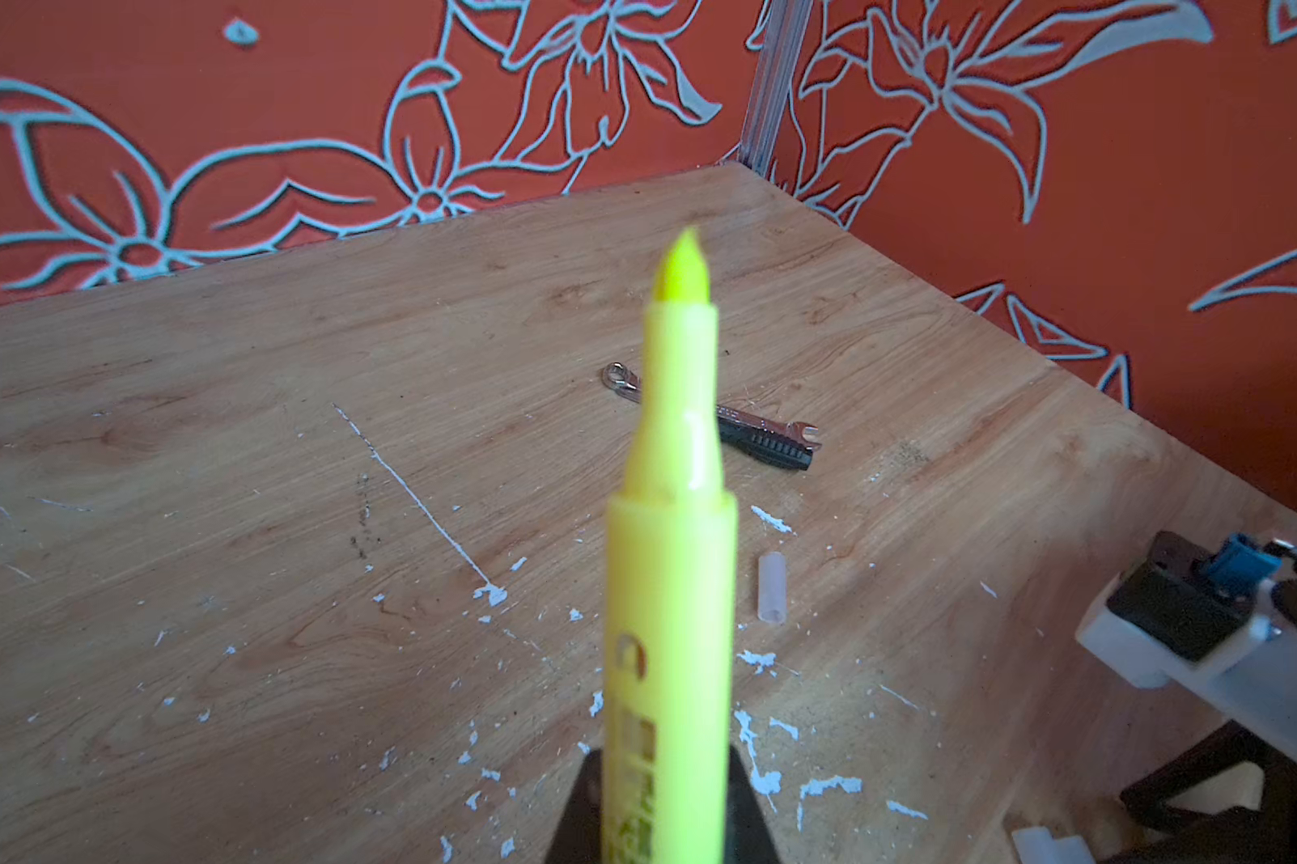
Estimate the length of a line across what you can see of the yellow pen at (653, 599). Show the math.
True size ≈ 1.4 cm
Endpoints: (606, 598), (733, 601)
Size in pixels = √((733 − 606)² + (601 − 598)²) = 127 px
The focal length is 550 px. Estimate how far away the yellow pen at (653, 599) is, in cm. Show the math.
Distance from the camera = focal length × true size / size in pixels = 550 × 1.4 / 127 = 6.1 cm
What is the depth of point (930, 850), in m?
0.244
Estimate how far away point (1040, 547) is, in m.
0.369
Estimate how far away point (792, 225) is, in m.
0.625
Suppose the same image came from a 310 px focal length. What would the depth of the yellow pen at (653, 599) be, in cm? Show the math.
Distance from the camera = focal length × true size / size in pixels = 310 × 1.4 / 127 = 3.4 cm
